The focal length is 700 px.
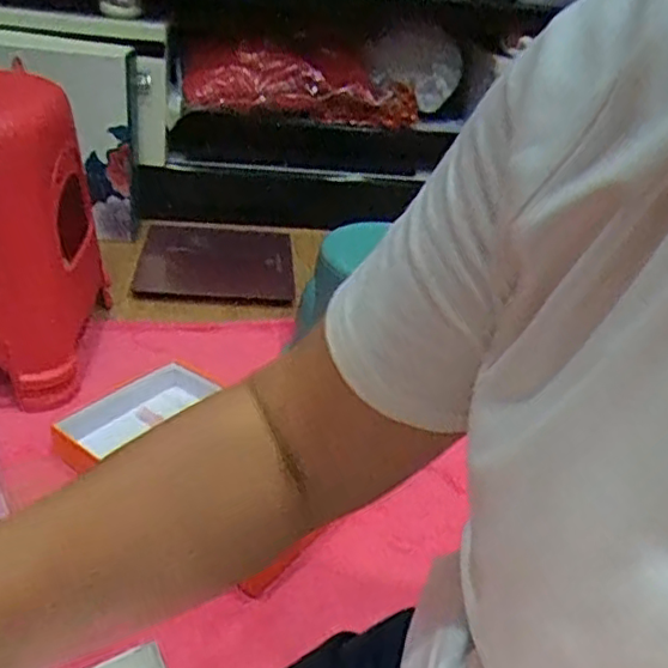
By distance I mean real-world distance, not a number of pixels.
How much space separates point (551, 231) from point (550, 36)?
0.250 feet

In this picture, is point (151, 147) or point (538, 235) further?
point (151, 147)

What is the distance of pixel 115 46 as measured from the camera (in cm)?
112.2

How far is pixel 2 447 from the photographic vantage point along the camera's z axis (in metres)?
0.801

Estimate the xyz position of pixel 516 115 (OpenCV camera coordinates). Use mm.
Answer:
(65, -78, 249)

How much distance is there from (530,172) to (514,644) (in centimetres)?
15.3

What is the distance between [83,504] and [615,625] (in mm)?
194

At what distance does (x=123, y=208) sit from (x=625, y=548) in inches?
49.36

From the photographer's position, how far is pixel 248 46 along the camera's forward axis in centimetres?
129.6

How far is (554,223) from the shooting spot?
22.6cm

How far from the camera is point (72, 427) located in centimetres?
79.6

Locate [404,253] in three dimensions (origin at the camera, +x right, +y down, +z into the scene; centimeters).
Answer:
(3.0, -3.4, 29.6)

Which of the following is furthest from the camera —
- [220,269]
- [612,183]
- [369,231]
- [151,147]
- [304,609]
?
[220,269]

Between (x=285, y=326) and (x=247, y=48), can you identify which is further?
(x=247, y=48)

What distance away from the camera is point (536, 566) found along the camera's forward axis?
0.216 metres

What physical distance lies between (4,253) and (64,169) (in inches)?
5.73

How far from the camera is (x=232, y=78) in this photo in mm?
1296

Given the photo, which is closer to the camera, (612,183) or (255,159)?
(612,183)

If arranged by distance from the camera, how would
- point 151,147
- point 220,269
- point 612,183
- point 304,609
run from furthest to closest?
point 220,269, point 151,147, point 304,609, point 612,183

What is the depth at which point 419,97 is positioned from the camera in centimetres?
140.0

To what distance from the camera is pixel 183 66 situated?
1.285 meters

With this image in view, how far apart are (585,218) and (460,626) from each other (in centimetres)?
22.1

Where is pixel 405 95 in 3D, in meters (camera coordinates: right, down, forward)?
(0.140, -0.470, 1.381)
